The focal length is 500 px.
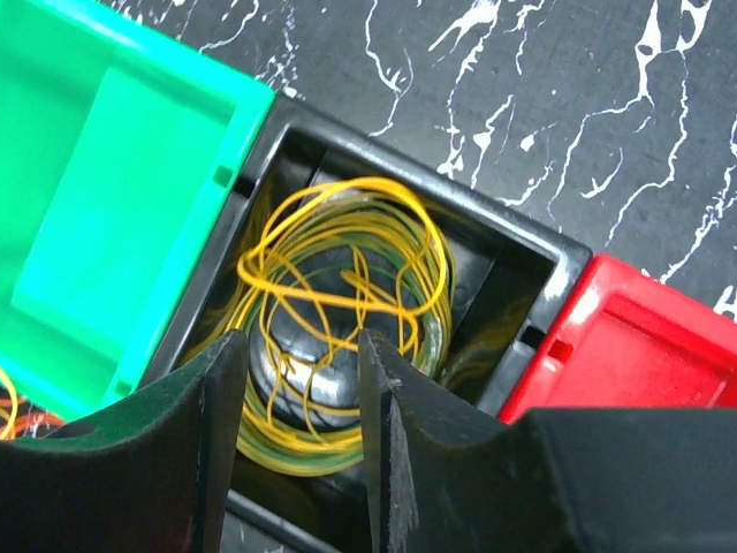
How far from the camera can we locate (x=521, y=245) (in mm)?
175

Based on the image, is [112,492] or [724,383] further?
[724,383]

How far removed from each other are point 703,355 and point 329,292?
165 mm

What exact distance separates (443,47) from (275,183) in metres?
0.117

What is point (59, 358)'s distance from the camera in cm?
23.7

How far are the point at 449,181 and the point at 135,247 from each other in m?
0.171

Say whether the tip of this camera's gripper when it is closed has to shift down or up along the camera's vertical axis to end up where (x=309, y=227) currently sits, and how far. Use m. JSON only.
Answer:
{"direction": "up", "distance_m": 0.041}

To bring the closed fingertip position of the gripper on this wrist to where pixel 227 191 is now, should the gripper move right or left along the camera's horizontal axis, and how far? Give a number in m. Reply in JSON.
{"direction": "left", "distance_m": 0.029}

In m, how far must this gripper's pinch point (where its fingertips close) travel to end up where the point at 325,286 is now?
0.100

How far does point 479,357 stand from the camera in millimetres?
202

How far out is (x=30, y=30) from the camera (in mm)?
184

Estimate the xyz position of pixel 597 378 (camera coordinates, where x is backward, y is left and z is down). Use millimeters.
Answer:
(-248, -109, 49)

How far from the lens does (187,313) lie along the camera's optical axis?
175 mm

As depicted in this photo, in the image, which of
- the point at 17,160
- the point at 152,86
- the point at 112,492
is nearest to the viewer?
the point at 112,492

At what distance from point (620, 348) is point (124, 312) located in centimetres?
25.0

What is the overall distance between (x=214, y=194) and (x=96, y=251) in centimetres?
12.3

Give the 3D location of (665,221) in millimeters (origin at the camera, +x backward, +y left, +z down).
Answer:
(-246, -139, -26)

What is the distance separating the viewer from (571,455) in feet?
0.110

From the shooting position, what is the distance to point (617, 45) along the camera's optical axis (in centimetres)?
24.1

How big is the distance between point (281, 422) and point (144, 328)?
3.97 inches

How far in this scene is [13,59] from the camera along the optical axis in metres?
0.187

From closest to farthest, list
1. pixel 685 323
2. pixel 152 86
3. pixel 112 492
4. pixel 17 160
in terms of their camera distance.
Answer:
1. pixel 112 492
2. pixel 685 323
3. pixel 17 160
4. pixel 152 86

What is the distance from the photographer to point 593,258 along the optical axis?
0.173m

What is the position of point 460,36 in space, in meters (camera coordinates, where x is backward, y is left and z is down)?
(-0.243, -0.043, -0.115)

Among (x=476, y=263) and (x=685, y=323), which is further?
(x=476, y=263)

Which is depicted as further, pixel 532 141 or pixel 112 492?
pixel 532 141

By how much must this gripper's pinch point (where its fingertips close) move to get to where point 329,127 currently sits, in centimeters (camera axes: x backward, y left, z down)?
(-2.1, -0.7, -7.0)
